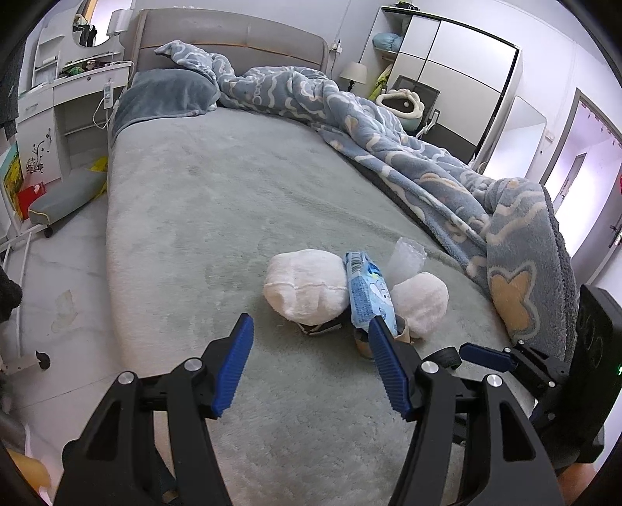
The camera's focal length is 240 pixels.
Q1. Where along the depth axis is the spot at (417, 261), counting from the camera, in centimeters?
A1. 22.5 cm

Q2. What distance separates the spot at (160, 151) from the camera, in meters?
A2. 0.393 m

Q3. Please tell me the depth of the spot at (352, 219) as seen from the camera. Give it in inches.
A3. 14.2 in

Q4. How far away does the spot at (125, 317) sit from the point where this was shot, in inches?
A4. 7.1 in

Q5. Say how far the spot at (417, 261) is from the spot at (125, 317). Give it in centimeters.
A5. 30.1 cm

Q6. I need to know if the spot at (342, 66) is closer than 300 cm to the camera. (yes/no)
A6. yes

